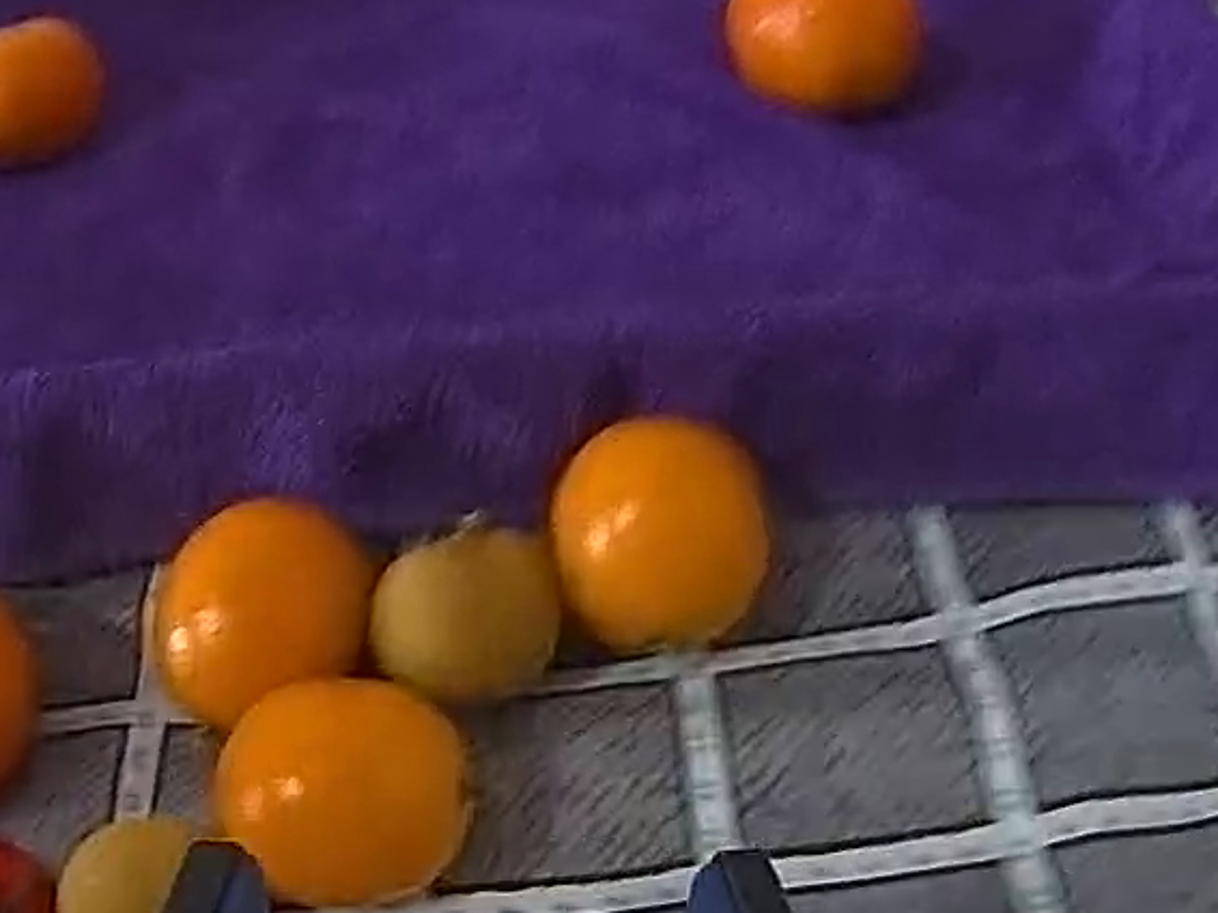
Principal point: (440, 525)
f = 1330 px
1. camera frame is x right, y down, z forward. where is the round orange mandarin, in centimetres?
(-1.7, 3.1, 16.7)
